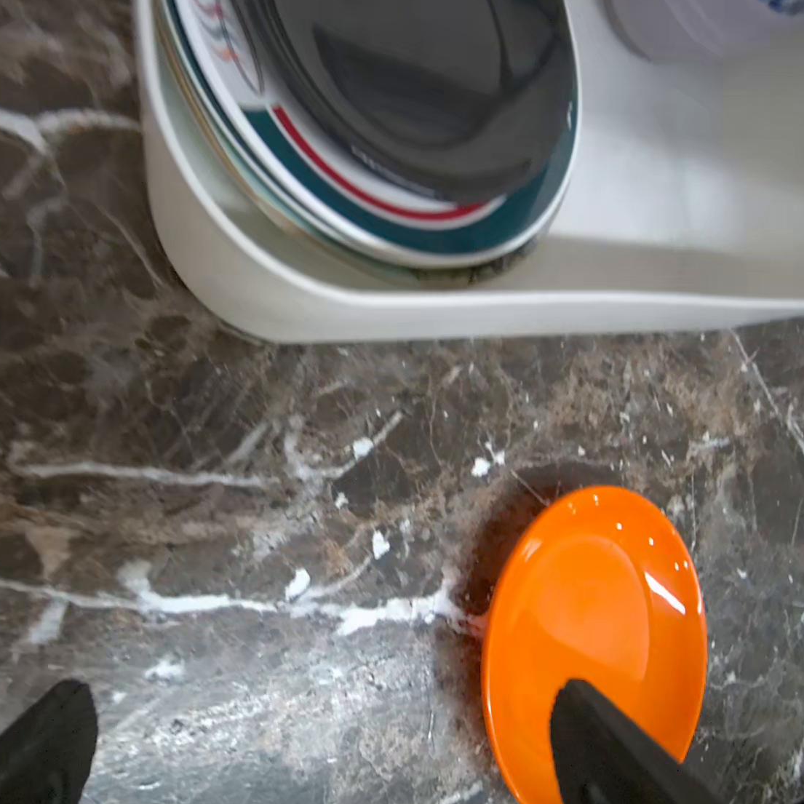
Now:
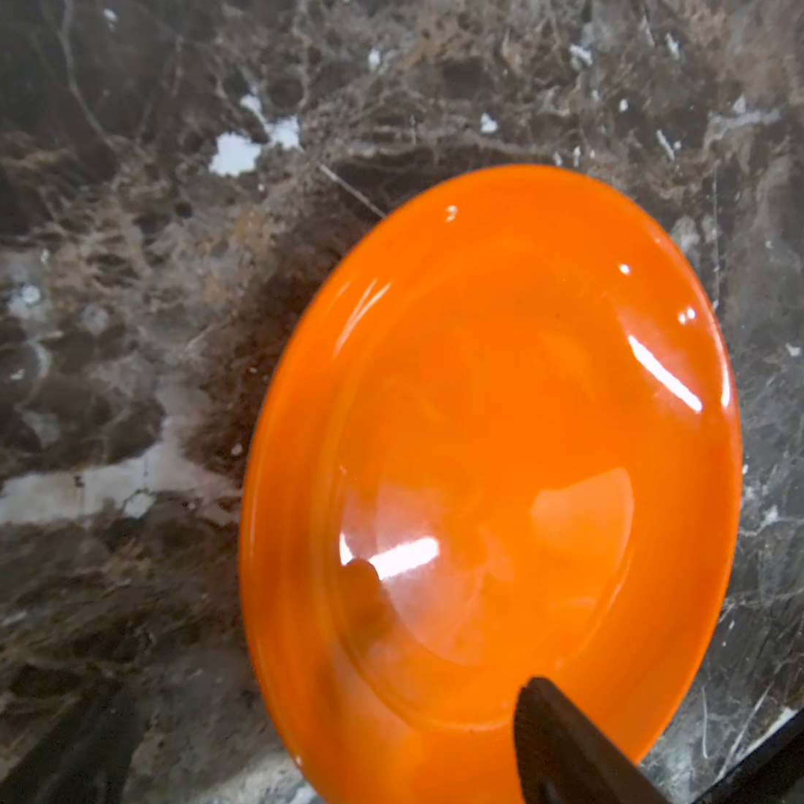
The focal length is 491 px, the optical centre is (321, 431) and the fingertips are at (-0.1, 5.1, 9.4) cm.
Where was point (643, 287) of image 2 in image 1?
[656, 550]
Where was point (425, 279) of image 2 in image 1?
[556, 532]
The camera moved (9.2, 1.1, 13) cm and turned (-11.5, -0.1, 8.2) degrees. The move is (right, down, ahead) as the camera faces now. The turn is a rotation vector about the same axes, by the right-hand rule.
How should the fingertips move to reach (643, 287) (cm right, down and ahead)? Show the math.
In image 1: (656, 550)
Lens distortion: small, but non-square pixels can throw off triangulation
Depth by eye ~ 13.1 cm
Right of the camera ~ 8.6 cm
Down from the camera ~ -3.6 cm
From the fingertips = (right, down, depth) - fingertips = (8.6, -3.6, 13.1) - (-0.1, 5.1, 9.4) = (8.7, -8.7, 3.7) cm
Between the fingers? no
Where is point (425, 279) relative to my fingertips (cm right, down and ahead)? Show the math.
In image 1: (556, 532)
Lens distortion: small
With the camera's turn undone = (556, 532) rotated by (11.5, 0.1, -8.2) degrees = (559, 399)
Disparity in x = 559 - 425 = 134 px
Pixels from centre = 559 - 321 = 238 px
Depth = (focal length * move right - pixels from centre * move ahead) / disparity = (491 * 9.2 - 238 * 13) / 134 = (4517.2 - 3094) / 134 = 1423.2 / 134 = 10.6 cm
Right of the camera ~ 2.3 cm
Down from the camera ~ -3.1 cm
From the fingertips = (right, down, depth) - fingertips = (2.3, -3.1, 10.6) - (-0.1, 5.1, 9.4) = (2.4, -8.2, 1.2) cm
Between the fingers? no
